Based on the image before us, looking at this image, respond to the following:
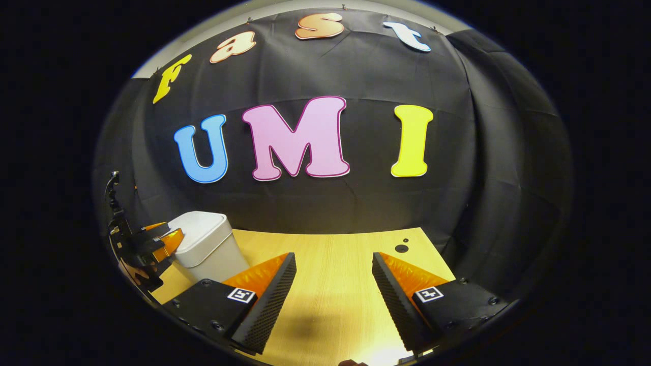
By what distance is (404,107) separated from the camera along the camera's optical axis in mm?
461

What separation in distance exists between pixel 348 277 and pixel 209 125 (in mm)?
813

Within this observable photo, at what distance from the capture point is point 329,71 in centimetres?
41.6

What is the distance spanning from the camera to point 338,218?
0.666 meters

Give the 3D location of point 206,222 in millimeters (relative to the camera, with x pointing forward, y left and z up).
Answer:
(314, 306, -99)

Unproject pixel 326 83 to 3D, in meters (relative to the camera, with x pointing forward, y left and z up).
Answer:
(0.434, 0.004, 0.392)

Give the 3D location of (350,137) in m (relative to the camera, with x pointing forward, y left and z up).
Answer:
(0.512, -0.075, 0.189)

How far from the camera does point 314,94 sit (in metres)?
0.449

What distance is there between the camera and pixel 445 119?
47.0 cm

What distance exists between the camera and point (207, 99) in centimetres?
42.9

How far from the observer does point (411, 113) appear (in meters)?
0.468

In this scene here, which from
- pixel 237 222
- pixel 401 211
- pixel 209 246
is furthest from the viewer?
pixel 237 222

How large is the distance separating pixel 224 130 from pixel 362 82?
21.22 inches

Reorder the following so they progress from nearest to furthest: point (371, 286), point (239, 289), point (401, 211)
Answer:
1. point (239, 289)
2. point (371, 286)
3. point (401, 211)

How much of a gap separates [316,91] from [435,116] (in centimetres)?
45.7

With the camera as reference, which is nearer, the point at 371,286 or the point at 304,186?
the point at 371,286

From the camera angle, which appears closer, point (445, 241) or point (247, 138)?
point (247, 138)

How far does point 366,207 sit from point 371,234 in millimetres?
168

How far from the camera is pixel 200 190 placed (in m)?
0.591

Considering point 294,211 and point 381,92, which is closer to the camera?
point 381,92

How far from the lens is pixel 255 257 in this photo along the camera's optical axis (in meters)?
0.548

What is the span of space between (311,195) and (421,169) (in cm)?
44.9

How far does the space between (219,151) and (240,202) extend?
0.266 meters
